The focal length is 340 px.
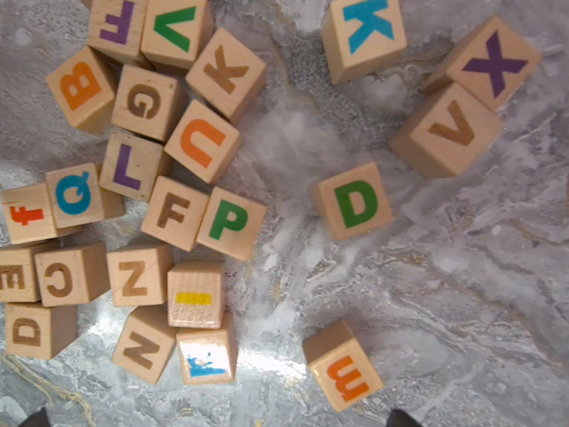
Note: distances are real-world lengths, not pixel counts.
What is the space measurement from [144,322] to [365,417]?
148 mm

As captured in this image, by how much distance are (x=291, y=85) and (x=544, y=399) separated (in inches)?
8.79

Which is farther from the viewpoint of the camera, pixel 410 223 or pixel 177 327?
pixel 410 223

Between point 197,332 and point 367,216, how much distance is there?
0.347 feet

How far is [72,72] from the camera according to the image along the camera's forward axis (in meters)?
0.164

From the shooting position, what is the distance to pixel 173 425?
20.9cm

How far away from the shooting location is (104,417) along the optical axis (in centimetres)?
20.4

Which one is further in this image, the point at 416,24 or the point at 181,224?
the point at 416,24

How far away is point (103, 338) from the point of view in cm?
20.2

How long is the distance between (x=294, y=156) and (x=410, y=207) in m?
0.071

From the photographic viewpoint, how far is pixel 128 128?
0.554 ft

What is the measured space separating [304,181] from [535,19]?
0.137m

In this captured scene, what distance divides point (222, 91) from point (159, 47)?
3.9 centimetres

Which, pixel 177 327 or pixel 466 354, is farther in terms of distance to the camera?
pixel 466 354

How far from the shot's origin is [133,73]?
16.7 cm

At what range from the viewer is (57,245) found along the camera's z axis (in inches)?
7.59

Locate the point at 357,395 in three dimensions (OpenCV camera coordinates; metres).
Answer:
(0.037, 0.090, 0.185)

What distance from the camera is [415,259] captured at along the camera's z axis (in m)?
0.215

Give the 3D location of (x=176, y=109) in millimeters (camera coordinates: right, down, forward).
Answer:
(-59, -52, 176)

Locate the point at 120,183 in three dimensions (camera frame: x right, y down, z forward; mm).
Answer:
(-88, -16, 169)

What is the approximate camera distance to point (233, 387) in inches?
8.29
